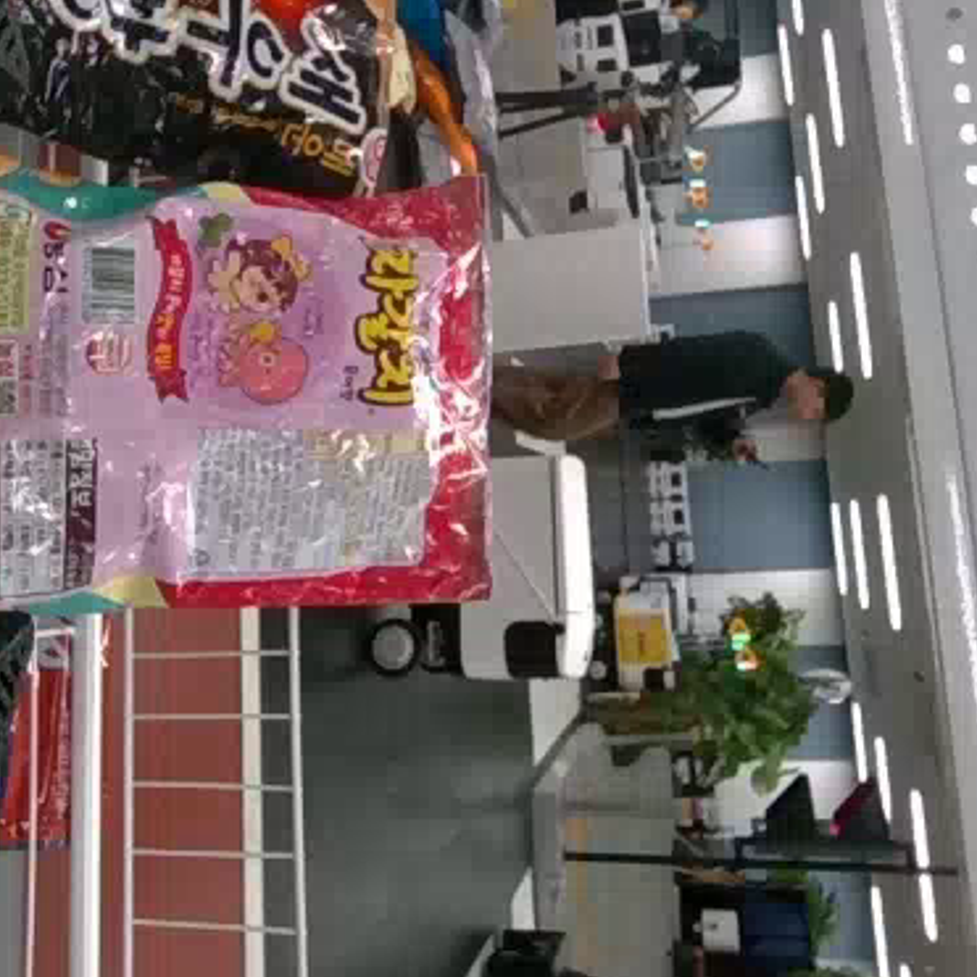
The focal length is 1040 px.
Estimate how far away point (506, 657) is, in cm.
322.9
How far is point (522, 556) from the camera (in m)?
3.267
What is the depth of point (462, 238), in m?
0.431
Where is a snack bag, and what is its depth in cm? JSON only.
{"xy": [198, 396], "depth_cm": 36.6}
